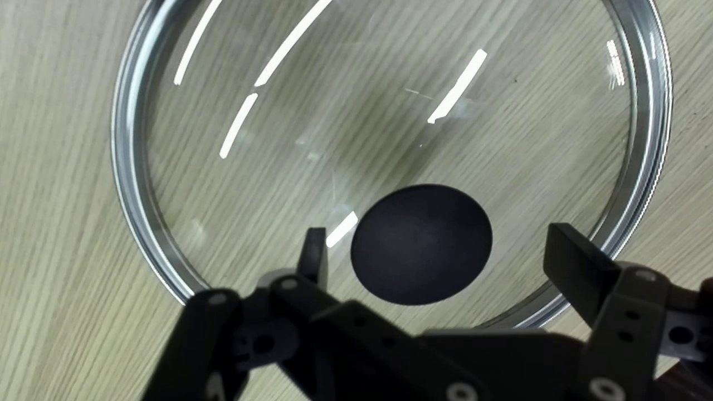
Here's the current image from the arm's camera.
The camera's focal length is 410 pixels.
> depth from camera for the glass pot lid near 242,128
207 mm
